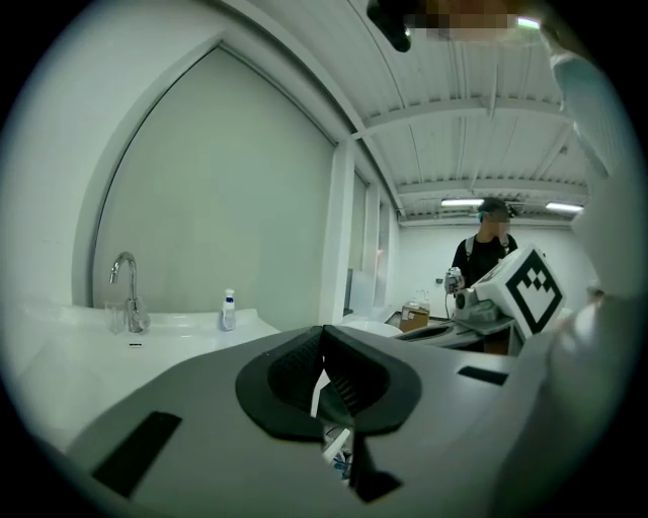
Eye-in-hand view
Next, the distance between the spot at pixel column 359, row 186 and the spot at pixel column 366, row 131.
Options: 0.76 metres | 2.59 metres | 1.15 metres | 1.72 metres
0.76 metres
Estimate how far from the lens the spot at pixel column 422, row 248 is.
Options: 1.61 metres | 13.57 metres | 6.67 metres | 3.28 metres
3.28 metres
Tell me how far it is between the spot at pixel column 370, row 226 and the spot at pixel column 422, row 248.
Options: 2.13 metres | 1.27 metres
2.13 metres
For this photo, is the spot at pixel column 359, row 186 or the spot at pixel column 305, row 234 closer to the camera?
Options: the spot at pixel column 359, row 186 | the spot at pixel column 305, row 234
the spot at pixel column 305, row 234
